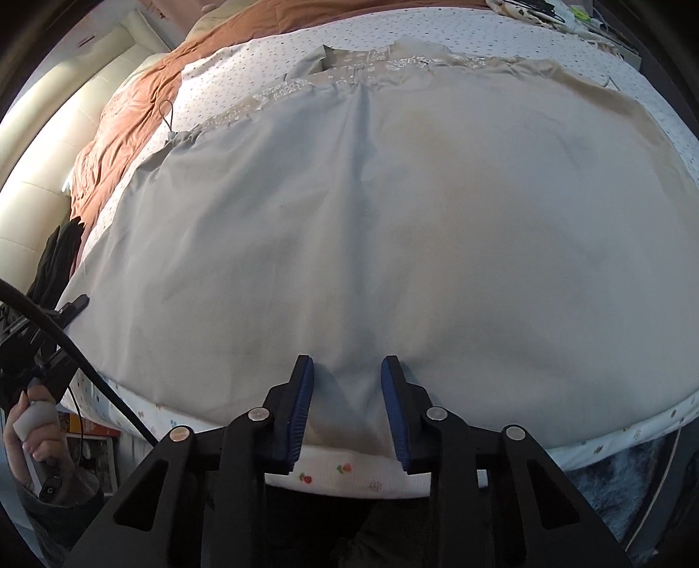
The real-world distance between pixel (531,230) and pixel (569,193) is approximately forty-three millimetres.
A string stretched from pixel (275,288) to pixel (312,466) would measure ninety-four millimetres.
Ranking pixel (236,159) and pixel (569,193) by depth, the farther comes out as pixel (236,159).
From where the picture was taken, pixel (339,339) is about one hundred twenty-five millimetres away.
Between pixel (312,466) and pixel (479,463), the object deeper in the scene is pixel (312,466).
